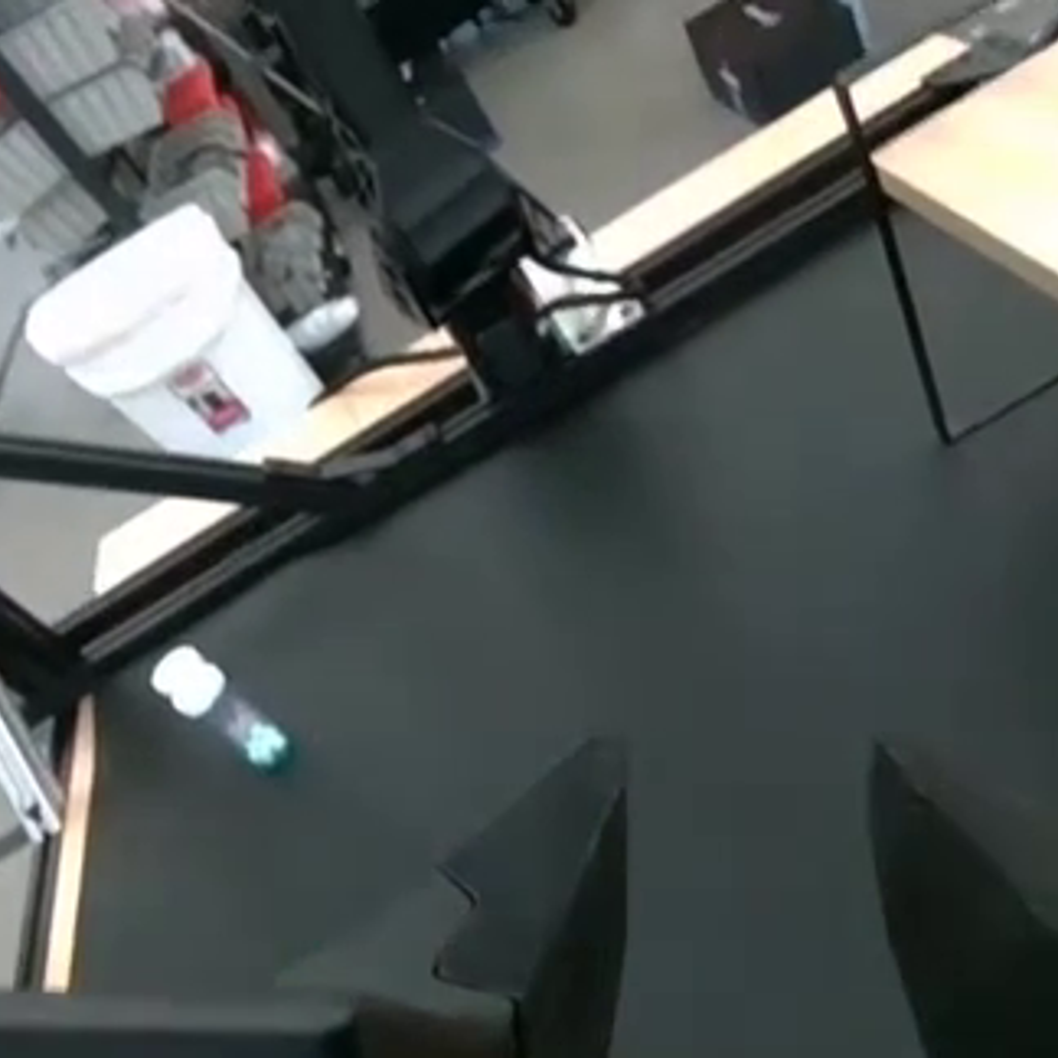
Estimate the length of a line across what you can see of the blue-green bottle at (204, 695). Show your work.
True size ~ 8.0 cm
Edge pixels: (164, 655), (277, 768)
Size in pixels = sqrt((277 - 164)**2 + (768 - 655)**2) = 160 px
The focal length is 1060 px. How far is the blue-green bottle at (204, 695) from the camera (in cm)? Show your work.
Depth = focal length * true size / size in pixels = 1060 * 8.0 / 160 = 53.0 cm
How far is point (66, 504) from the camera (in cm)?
293.3
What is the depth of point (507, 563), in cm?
57.2
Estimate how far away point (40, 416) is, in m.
3.257
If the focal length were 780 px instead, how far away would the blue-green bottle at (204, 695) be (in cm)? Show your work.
Depth = focal length * true size / size in pixels = 780 * 8.0 / 160 = 39.0 cm
